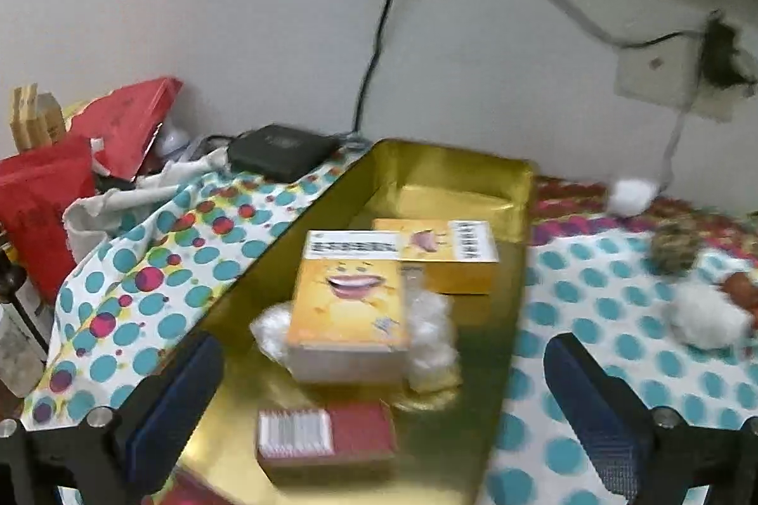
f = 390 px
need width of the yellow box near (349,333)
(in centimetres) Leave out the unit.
5.1
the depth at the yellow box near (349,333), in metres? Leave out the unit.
0.161
